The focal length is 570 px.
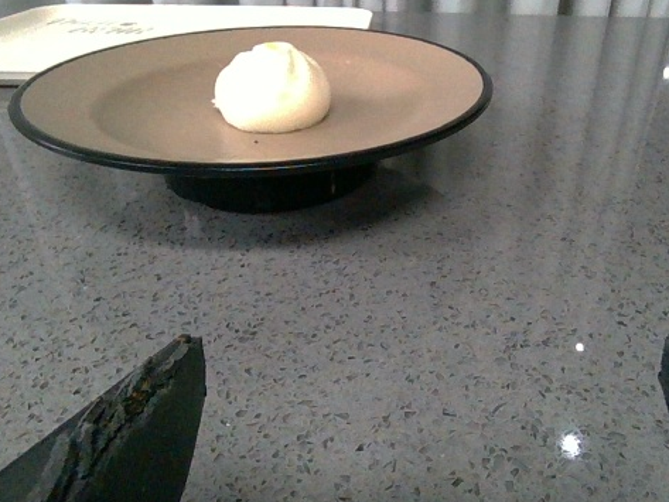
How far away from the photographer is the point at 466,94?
264 mm

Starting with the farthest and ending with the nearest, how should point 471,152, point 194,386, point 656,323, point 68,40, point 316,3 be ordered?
1. point 316,3
2. point 68,40
3. point 471,152
4. point 656,323
5. point 194,386

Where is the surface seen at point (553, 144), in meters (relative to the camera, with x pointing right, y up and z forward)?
(0.128, 0.062, 0.319)

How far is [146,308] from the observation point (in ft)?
0.669

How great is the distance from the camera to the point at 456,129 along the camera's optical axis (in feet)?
0.744

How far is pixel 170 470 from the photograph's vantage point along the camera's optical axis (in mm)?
90

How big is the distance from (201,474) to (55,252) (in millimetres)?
134

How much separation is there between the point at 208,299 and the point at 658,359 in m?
0.152

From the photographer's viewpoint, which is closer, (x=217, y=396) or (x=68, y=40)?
(x=217, y=396)

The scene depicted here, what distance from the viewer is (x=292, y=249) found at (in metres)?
0.234

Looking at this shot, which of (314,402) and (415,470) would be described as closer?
(415,470)

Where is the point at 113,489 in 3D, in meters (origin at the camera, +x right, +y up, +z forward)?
(-0.028, -0.030, 0.075)

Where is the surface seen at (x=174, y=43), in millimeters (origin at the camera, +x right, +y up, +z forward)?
(-97, 127, 343)

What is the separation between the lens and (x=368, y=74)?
0.334 metres

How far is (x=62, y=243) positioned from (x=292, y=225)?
96 millimetres

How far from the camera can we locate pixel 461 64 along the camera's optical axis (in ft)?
0.967

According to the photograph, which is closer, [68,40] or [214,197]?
[214,197]

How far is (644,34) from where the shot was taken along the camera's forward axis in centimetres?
56.7

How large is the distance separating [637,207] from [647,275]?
0.058 metres

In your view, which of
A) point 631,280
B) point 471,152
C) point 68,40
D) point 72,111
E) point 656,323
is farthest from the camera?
point 68,40

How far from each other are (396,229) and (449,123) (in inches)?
1.98

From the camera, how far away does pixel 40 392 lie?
173 mm

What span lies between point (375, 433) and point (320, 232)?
10.8 cm
